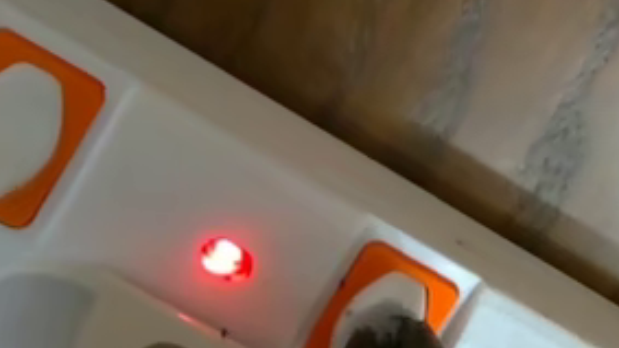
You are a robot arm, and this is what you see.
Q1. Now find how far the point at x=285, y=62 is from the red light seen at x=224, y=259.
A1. ~3.0 cm

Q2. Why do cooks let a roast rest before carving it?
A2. Resting helps the meat hold on to its juices when it's cut.

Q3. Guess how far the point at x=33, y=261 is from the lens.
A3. ~9.3 cm

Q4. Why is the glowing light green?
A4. The glowing light is actually red, not green.

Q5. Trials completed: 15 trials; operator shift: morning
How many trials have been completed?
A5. 15 trials

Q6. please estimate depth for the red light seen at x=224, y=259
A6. ~9.4 cm

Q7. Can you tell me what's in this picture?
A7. It's a close-up of a white surface with a glowing red light and orange-edged pale shapes, next to a brownish surface with grey streaks.

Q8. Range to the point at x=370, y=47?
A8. ~10.2 cm

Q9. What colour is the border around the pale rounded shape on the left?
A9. The border around it is orange.

